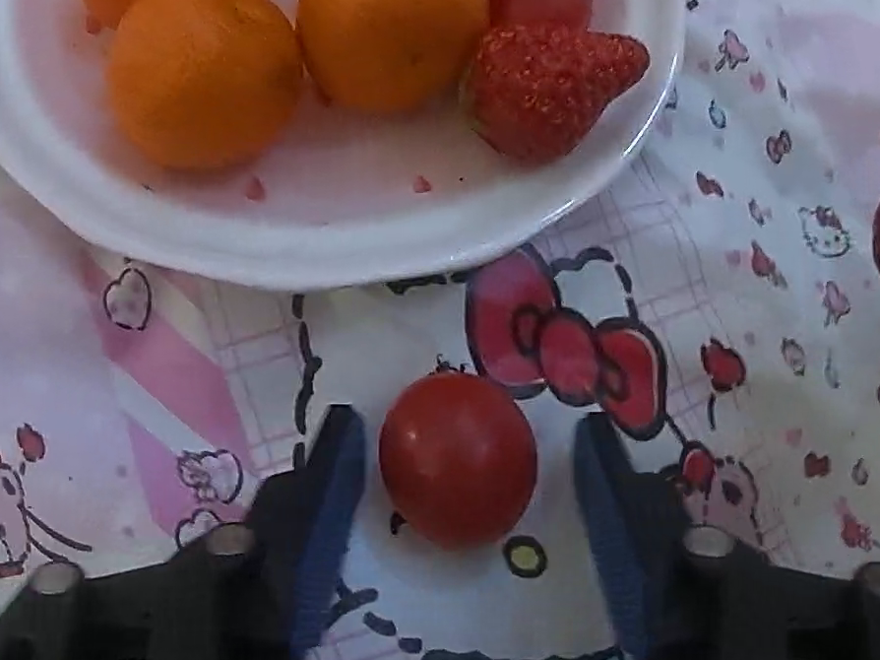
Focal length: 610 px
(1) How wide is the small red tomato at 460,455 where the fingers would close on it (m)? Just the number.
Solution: 0.029
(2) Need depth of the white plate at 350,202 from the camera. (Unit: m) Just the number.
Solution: 0.130
